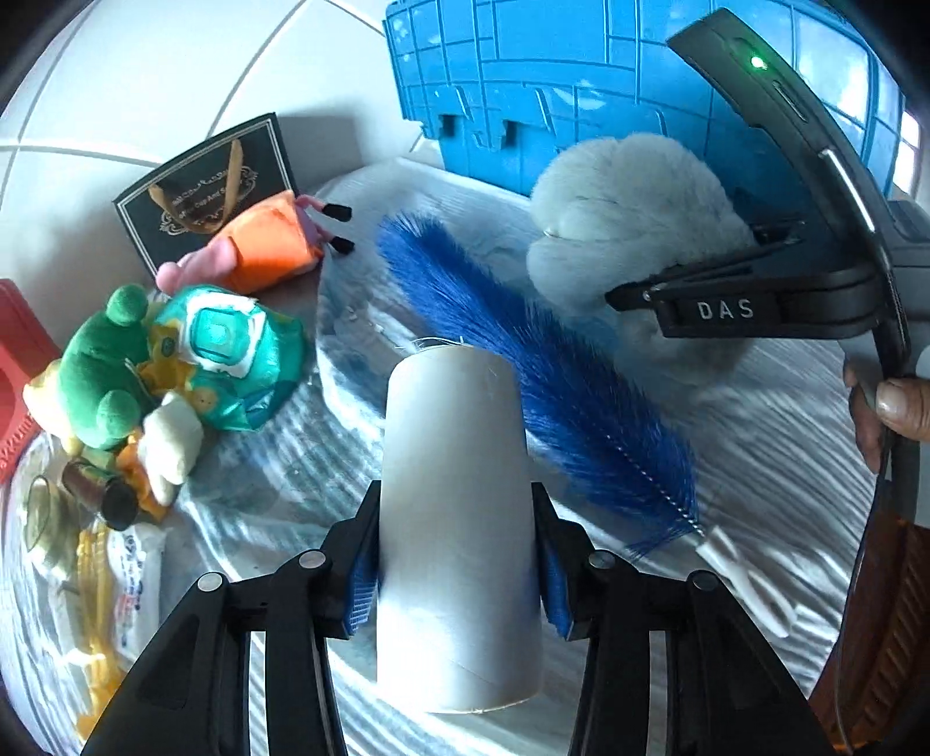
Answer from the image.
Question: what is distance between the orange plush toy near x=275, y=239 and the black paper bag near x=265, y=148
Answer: 282 mm

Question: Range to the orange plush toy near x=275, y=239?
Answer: 278 mm

